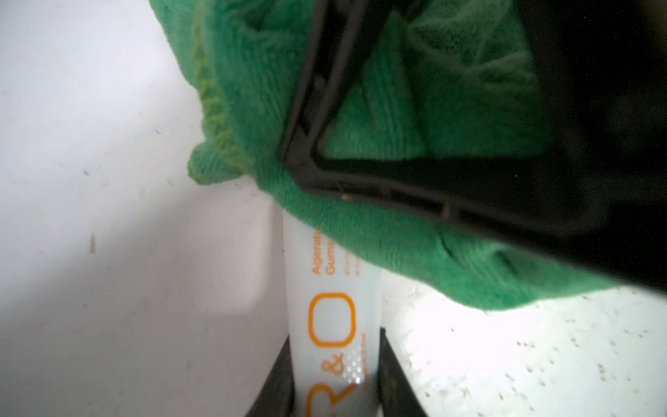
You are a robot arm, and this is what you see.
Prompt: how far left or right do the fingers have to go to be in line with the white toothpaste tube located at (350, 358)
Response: 0.5 centimetres to the right.

